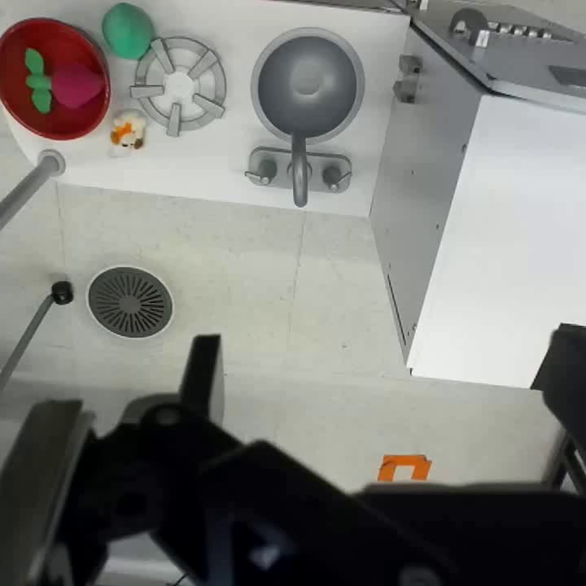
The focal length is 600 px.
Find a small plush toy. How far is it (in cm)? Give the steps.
Location: (129, 120)
Opposite edges: (126, 150), (131, 110)
Size in pixels = √((131 - 126)² + (150 - 110)²) = 40 px
Physical size ≈ 5.8 cm
Distance from the camera = focal length · physical size / size in pixels = 600 · 5.8 / 40 = 87.0 cm
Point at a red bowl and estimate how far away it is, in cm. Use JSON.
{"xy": [42, 35], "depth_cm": 79.3}
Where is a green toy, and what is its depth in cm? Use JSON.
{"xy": [129, 33], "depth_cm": 78.1}
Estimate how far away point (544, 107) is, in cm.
47.8
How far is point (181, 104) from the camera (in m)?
0.867
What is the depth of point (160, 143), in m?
0.907
